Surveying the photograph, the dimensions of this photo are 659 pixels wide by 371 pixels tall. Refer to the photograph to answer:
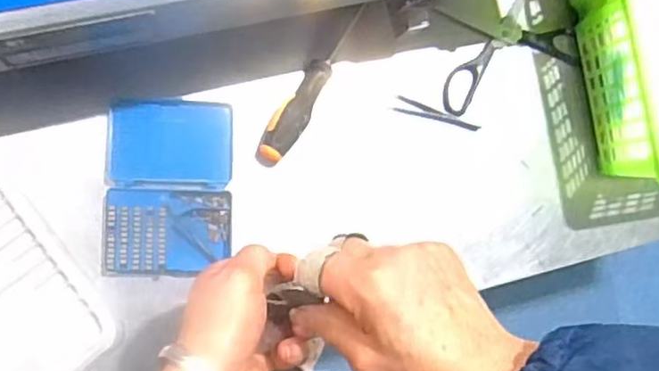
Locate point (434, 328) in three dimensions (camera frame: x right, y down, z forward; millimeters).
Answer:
(50, 69, 319)

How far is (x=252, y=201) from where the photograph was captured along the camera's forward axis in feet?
1.842

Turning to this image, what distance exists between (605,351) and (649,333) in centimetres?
2.7

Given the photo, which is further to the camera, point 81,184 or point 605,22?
point 605,22

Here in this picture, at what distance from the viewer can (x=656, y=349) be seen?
0.998ft

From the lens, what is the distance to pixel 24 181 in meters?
0.521

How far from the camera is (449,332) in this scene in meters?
0.321

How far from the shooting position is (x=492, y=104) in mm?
621

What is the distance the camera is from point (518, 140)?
24.73 inches

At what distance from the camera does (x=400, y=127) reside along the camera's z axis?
60.8cm

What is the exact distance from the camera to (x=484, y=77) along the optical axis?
0.626 meters

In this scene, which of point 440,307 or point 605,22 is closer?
point 440,307

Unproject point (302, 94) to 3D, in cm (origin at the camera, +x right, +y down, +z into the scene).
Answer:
(-2.4, -7.8, 56.9)

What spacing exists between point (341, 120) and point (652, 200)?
305 millimetres

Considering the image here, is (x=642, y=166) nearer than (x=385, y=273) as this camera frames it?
No

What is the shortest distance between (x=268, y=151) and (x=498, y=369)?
0.295m

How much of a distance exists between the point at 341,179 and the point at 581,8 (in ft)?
0.902

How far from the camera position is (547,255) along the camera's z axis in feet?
2.032

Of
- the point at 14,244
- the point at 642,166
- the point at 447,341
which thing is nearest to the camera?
the point at 447,341

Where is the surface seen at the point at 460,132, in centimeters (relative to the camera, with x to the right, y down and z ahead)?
(11.9, -4.8, 61.5)

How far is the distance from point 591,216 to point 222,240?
1.127 feet

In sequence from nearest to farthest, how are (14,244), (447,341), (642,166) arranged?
1. (447,341)
2. (14,244)
3. (642,166)

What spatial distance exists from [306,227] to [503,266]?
0.597 feet
